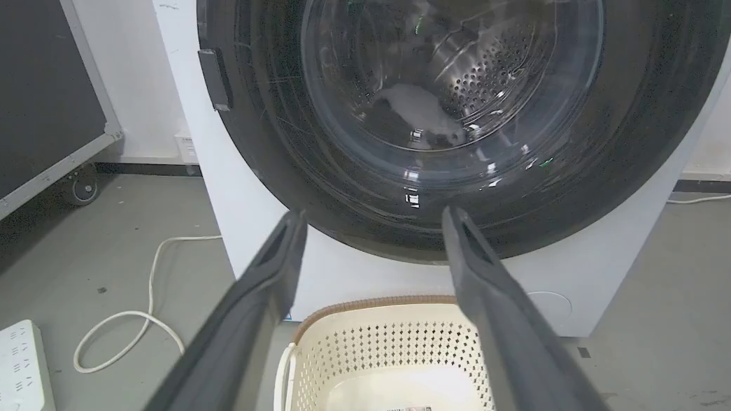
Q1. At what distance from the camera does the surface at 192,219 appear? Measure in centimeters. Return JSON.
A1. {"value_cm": 95.3}

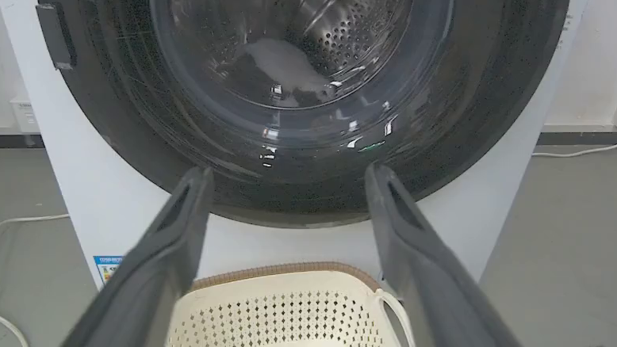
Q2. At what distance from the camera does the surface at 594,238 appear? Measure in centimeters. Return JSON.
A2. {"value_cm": 83.2}

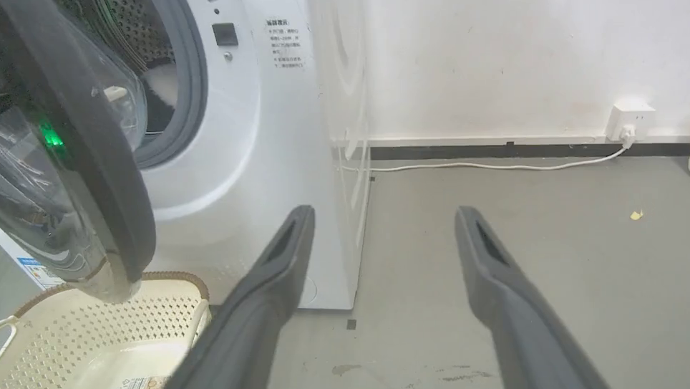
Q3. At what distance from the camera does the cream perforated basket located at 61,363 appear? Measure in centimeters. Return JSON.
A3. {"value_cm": 58.1}

